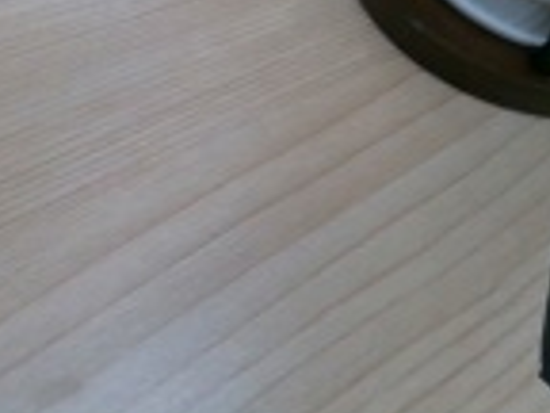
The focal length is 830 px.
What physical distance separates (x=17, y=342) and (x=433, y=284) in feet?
0.30

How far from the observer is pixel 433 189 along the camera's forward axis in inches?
8.24

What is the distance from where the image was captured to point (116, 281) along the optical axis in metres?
0.17

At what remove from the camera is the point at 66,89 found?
0.657ft

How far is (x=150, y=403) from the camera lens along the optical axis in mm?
162

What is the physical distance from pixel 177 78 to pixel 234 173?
3.2cm

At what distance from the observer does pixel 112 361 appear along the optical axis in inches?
6.51

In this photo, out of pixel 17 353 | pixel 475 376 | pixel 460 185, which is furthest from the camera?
pixel 460 185

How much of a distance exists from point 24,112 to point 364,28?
0.10 metres

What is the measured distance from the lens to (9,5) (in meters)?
0.21

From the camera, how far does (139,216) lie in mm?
186

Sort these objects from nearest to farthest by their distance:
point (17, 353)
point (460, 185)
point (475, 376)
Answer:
1. point (17, 353)
2. point (475, 376)
3. point (460, 185)

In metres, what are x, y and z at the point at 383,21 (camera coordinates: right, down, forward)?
(0.029, -0.051, 0.234)

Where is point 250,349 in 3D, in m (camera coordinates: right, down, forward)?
(-0.006, 0.030, 0.174)

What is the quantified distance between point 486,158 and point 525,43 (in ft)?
0.11

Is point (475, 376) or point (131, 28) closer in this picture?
point (475, 376)

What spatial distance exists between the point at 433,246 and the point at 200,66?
7.3 centimetres

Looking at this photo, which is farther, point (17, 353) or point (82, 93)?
point (82, 93)

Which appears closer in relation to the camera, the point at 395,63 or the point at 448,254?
the point at 448,254

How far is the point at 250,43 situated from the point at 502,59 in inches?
2.57

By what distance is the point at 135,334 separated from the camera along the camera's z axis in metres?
0.17

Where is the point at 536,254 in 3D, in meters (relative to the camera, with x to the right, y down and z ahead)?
(0.060, 0.011, 0.205)

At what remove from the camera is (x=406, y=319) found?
187 mm
